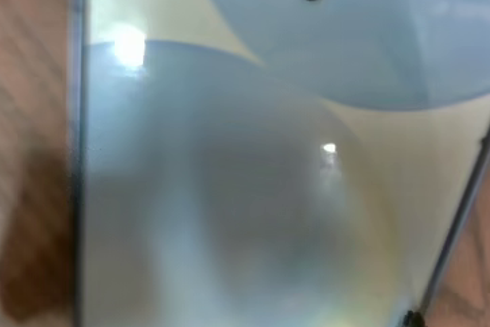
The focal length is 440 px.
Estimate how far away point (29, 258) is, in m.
0.100
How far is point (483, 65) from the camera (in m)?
0.078
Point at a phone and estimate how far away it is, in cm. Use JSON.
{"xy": [296, 77], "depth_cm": 7.5}
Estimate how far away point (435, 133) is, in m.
0.082
